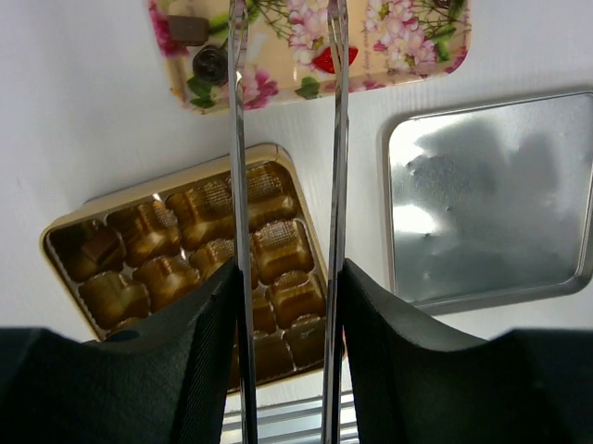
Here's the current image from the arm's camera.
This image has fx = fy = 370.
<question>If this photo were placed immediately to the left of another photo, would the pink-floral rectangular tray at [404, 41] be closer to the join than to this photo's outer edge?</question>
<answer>yes</answer>
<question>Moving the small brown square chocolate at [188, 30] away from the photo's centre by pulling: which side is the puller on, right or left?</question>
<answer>left</answer>
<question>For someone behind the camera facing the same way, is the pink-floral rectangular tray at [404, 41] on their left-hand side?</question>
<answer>no</answer>
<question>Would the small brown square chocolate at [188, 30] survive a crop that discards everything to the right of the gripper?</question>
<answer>yes</answer>
